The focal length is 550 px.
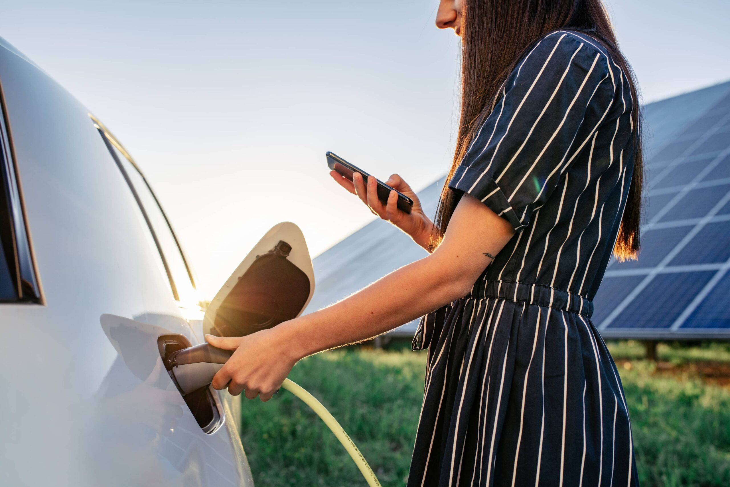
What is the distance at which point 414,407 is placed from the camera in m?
4.22

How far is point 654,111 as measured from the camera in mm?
10383

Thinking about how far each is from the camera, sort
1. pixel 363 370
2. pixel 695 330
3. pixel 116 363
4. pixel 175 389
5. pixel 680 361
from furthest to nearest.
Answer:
pixel 680 361 > pixel 363 370 > pixel 695 330 > pixel 175 389 > pixel 116 363

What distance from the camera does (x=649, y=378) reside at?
15.9ft

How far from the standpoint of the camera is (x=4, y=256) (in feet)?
2.09

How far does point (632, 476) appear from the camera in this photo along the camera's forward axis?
902mm

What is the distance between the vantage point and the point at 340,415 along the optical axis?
4.15m

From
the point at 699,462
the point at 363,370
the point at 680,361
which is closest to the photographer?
the point at 699,462

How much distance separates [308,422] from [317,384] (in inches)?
37.1

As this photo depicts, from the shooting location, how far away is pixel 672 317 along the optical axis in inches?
194

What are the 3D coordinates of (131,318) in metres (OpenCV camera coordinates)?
(-0.35, 0.11, 0.82)

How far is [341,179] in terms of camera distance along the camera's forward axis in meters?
1.49

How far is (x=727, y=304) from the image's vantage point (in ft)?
15.6

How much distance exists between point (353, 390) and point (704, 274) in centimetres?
356

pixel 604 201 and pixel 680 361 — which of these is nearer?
pixel 604 201

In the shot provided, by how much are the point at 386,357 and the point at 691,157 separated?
4.86 metres

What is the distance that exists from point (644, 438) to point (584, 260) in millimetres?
2911

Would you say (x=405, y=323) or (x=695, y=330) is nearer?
(x=405, y=323)

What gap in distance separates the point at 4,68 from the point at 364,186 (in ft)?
2.54

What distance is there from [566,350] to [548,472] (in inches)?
7.5

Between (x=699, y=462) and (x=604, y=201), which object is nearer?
(x=604, y=201)

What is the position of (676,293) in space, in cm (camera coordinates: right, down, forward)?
(301, 48, 527)

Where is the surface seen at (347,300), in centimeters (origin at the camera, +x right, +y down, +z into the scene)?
(-3, 10, 94)
